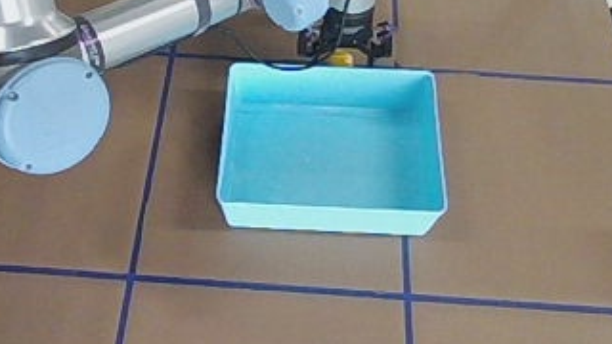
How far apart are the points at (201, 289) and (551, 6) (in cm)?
82.6
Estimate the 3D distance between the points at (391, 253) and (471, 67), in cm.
38.4
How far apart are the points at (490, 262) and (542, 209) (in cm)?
12.8
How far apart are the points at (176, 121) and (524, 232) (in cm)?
57.3
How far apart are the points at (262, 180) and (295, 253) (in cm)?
12.7
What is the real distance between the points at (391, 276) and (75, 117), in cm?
56.2
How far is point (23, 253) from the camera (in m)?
1.04
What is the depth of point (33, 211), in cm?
108.5
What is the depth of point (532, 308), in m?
1.00
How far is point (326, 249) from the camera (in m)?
1.05
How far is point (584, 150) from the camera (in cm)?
114.6
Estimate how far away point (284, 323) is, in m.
0.98
